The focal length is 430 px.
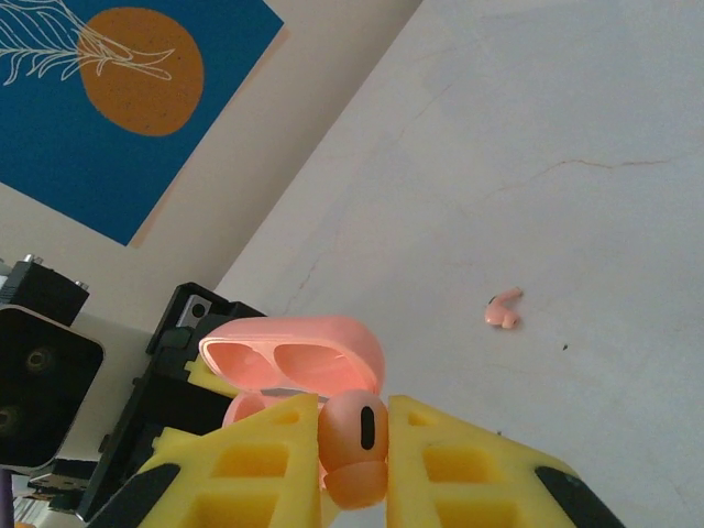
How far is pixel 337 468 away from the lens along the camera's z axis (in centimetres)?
8.0

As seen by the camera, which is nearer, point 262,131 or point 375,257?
point 375,257

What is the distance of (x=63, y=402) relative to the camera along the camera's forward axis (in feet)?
0.452

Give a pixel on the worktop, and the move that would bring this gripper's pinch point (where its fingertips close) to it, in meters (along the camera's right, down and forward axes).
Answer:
(572, 131), offset (0.175, -0.139, 0.246)

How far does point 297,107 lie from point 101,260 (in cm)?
38.0

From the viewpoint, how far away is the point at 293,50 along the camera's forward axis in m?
0.664

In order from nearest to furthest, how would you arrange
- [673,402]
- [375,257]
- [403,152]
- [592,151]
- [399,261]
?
[673,402] < [592,151] < [399,261] < [375,257] < [403,152]

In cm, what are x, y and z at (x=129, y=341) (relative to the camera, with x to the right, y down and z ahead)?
(-9.0, 3.2, 17.5)

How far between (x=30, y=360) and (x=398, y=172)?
1.315 ft

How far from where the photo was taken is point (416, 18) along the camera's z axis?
2.116ft

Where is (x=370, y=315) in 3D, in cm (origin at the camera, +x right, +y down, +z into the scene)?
(1.9, 4.7, 39.8)

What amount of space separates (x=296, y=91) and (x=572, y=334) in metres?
0.574

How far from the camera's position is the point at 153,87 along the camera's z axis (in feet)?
1.941

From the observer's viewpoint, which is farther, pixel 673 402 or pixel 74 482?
pixel 74 482

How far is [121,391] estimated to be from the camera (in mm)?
171

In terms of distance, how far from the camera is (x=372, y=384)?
0.097 meters

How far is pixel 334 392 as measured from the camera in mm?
104

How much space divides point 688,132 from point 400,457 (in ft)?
1.044
